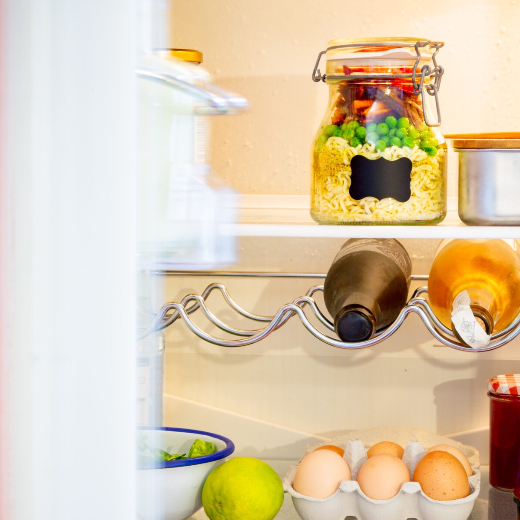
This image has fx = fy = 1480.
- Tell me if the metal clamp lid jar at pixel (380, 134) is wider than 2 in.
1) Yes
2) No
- 1
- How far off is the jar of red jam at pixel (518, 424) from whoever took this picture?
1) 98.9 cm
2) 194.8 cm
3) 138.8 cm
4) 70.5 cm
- 3
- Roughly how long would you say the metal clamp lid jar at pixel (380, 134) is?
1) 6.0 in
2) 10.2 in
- 1
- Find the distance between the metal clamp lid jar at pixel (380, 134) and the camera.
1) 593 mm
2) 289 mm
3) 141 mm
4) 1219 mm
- 4
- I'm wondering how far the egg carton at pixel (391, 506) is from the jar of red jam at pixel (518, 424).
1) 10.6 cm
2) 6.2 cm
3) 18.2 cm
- 3
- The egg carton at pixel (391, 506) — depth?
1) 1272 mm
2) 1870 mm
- 1
